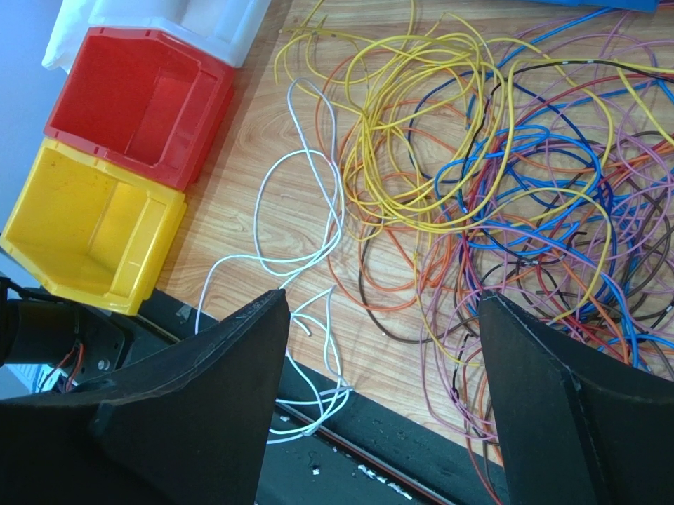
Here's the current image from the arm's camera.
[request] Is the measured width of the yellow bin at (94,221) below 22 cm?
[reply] yes
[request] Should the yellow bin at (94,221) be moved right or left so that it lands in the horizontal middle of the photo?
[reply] right
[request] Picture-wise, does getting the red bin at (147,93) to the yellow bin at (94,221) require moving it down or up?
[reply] down
